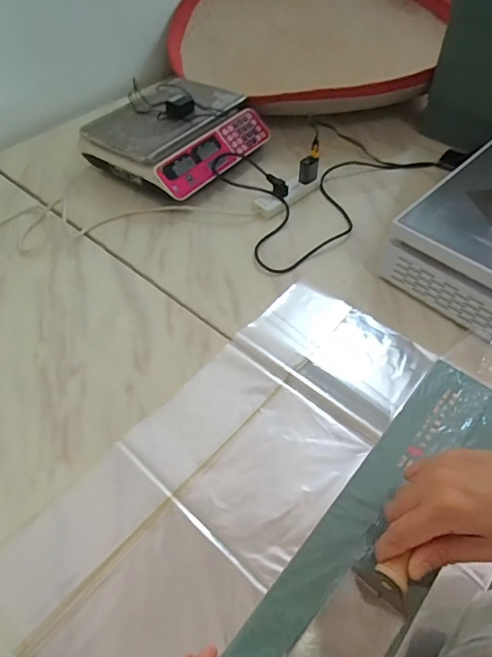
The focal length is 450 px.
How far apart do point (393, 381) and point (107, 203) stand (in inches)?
28.00

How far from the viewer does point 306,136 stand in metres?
1.157

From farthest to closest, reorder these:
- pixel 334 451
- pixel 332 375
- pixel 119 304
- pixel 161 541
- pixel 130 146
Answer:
pixel 130 146, pixel 119 304, pixel 332 375, pixel 334 451, pixel 161 541

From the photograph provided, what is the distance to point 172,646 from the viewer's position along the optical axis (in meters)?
0.519

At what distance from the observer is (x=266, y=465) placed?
63.6 centimetres

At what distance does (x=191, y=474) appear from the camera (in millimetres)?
629

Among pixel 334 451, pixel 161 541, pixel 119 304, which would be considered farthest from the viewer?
pixel 119 304

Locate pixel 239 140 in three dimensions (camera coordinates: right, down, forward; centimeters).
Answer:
(-1.5, -43.7, 104.0)

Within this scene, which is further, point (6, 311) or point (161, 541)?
point (6, 311)

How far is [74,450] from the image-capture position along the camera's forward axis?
2.163 ft

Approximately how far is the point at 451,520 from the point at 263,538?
33.9cm

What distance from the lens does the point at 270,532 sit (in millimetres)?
583

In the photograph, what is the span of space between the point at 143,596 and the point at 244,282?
53.1cm

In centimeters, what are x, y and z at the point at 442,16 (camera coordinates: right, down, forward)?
(62.5, -99.0, 142.3)

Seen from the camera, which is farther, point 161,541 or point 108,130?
point 108,130

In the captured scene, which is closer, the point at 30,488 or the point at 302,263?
the point at 30,488

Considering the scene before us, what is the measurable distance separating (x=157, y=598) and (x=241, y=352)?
0.369 meters

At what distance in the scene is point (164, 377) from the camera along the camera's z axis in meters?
0.736

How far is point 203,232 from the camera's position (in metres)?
0.945

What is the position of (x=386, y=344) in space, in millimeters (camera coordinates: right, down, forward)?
(240, 27, 762)

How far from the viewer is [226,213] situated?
0.961 meters

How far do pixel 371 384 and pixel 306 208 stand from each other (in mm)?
464

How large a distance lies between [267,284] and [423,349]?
30.0 centimetres
